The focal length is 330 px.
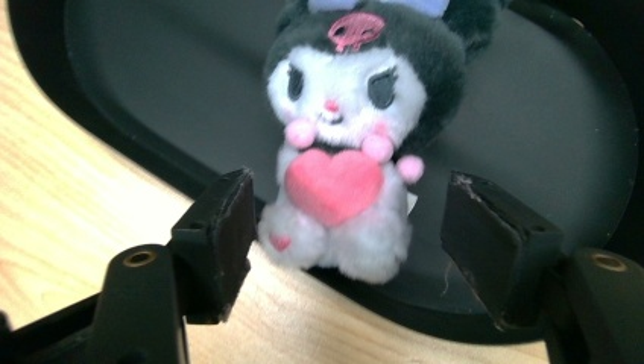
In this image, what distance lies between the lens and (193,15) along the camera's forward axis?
167mm

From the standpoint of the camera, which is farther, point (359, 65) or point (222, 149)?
point (222, 149)

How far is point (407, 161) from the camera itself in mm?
116

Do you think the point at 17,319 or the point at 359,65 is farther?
the point at 17,319

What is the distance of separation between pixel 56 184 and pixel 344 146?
0.527 feet

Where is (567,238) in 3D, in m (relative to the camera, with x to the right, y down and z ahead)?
(0.107, 0.025, 0.142)

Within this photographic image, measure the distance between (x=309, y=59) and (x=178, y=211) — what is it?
0.336ft

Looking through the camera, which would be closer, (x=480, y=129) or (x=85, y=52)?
(x=480, y=129)

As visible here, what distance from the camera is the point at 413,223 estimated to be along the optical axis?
0.150 metres

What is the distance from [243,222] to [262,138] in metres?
0.076

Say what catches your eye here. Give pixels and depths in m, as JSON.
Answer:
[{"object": "small plush toy", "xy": [339, 152], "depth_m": 0.110}, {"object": "black oval tray", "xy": [152, 75], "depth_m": 0.168}]

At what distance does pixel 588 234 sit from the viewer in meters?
0.140

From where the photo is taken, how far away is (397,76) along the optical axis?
10.5 cm

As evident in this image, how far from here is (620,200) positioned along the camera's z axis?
0.139m

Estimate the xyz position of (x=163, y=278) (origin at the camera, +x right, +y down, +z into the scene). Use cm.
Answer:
(-2.9, 1.8, 6.1)

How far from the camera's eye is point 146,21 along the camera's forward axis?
17.0 cm

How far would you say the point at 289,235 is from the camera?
0.354 ft

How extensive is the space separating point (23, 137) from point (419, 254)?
0.704 feet
